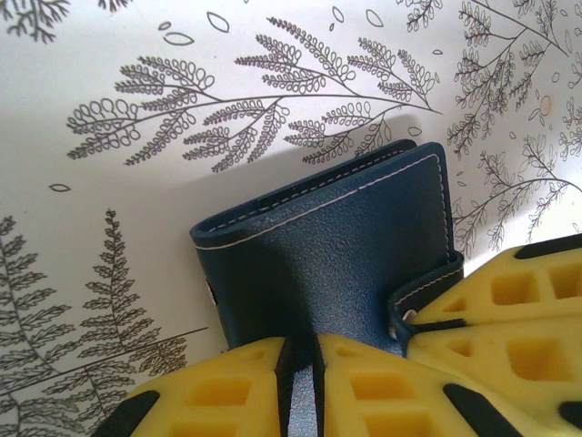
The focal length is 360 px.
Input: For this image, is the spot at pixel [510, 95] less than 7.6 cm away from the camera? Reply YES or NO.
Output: NO
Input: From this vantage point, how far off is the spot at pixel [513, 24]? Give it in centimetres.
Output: 13.6
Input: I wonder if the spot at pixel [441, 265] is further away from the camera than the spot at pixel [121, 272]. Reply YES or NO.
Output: YES
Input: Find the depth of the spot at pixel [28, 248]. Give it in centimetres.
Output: 6.8
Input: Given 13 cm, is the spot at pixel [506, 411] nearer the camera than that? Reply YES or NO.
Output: YES
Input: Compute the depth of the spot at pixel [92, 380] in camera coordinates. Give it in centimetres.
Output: 7.9
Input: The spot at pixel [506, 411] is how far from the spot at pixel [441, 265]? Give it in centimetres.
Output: 5.0
